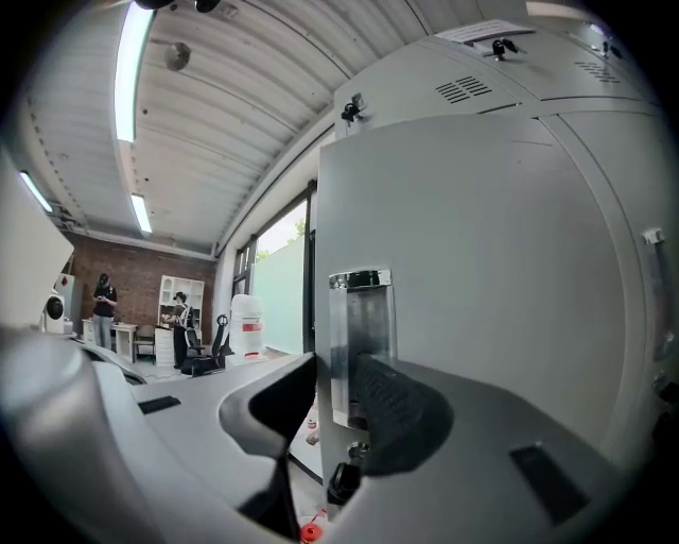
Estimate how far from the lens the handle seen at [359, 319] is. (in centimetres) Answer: 10.1 cm
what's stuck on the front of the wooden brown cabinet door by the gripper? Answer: The door is grey, not brown; it has a handle on it.
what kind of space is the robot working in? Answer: It's an indoor workspace with a ribbed white ceiling and a brick wall at the far end.
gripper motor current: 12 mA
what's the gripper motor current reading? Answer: The gripper motor current is 12 mA.
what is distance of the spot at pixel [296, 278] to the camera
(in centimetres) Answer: 159.6 cm
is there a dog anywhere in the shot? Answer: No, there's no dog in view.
